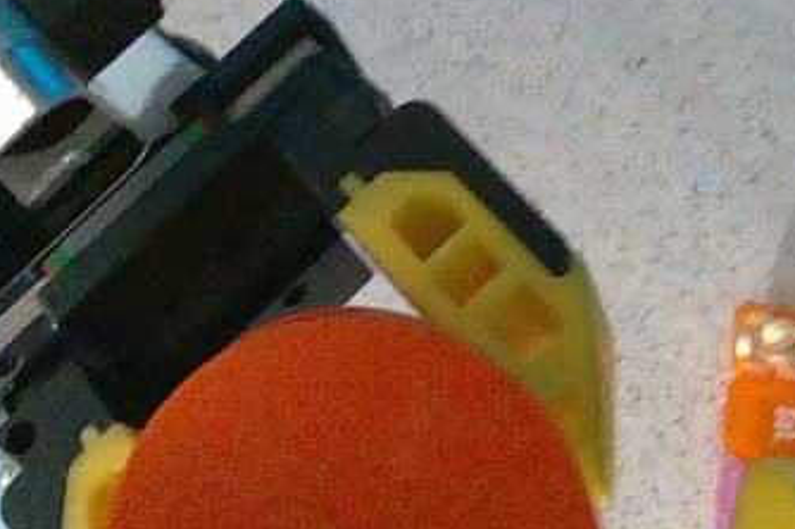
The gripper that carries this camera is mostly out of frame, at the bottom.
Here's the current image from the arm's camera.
Determine whether the containers at pixel (791,418) is within 20 centimeters of the end-effector fingertips. -> no
